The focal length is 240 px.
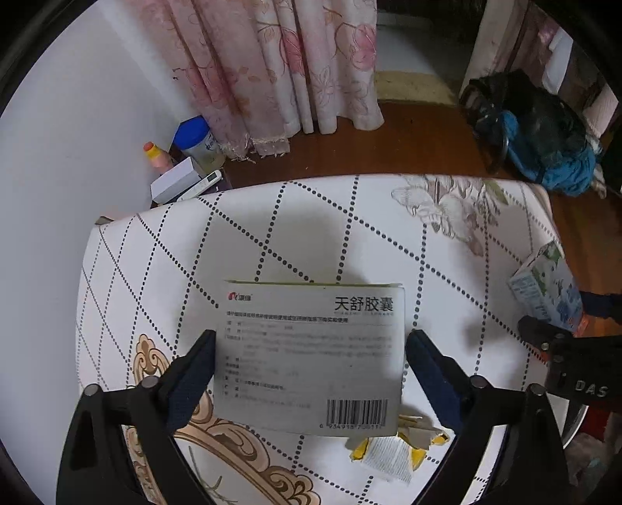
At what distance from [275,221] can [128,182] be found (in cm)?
68.1

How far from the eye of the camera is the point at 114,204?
48.4cm

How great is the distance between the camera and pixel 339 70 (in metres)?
0.533

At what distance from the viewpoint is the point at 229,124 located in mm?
606

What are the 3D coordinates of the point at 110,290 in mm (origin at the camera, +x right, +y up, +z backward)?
(-212, -29, -180)

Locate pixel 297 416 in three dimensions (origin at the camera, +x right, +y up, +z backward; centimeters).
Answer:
(-0.7, -6.5, -8.6)

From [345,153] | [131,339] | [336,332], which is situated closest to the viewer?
[336,332]

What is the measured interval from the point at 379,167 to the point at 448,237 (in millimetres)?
613

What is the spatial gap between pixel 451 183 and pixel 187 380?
0.219 m

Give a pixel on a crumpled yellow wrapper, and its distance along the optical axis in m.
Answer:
[393,451], 0.118 m

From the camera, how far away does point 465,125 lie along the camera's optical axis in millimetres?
706

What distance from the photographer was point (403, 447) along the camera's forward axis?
0.118 meters

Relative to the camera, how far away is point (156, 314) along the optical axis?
16.6cm

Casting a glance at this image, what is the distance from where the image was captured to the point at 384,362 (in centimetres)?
8.8

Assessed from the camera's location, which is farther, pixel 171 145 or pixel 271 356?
pixel 171 145

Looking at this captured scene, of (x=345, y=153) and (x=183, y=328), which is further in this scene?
(x=345, y=153)

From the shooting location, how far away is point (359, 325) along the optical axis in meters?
0.094

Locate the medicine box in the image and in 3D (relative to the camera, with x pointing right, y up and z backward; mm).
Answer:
(311,357), at (-1, -39, -92)

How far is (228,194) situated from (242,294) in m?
0.119

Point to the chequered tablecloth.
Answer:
[311, 233]
